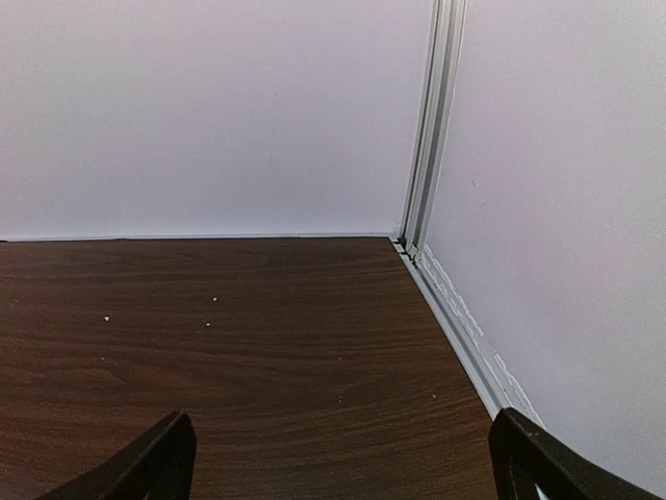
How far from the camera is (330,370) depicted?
278 millimetres

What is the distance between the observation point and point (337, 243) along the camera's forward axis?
0.468 m

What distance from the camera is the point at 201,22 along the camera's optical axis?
13.42 inches

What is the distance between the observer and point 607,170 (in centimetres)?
19.8

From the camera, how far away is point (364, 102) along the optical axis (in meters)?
0.423

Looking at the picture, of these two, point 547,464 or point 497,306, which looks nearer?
point 547,464

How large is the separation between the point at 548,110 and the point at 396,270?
0.249m

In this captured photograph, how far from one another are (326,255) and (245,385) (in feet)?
0.703

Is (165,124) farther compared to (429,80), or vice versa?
(429,80)

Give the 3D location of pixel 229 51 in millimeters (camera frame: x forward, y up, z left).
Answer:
(365, 235, 130)

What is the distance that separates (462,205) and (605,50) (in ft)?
0.809

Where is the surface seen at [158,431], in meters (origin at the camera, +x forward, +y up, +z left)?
(0.075, -0.048, 0.047)

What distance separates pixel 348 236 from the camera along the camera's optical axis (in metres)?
0.486

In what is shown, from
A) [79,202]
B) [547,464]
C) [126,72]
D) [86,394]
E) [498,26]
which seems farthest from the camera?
[79,202]

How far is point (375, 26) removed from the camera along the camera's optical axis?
37.9 centimetres

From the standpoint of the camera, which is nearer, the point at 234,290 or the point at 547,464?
the point at 547,464

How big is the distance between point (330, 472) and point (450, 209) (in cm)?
33.6

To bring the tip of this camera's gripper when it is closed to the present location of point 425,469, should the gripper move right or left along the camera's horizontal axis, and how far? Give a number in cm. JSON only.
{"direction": "right", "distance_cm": 5.7}

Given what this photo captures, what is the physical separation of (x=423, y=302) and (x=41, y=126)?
0.548 meters

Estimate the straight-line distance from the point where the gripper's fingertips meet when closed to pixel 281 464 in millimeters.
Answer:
143

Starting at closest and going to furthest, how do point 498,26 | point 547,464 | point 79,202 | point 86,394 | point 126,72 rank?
point 547,464, point 86,394, point 498,26, point 126,72, point 79,202

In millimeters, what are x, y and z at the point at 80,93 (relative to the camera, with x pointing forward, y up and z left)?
(343, 200, 334)

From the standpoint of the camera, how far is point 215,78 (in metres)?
0.377

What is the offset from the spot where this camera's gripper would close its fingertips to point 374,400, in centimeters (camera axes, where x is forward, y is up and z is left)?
(16.2, -6.3, -2.6)

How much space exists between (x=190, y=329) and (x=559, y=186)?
1.129 ft

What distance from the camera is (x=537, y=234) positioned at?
0.276 metres

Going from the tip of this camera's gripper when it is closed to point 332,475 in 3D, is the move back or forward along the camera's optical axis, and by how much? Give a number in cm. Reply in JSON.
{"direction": "forward", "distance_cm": 10.3}
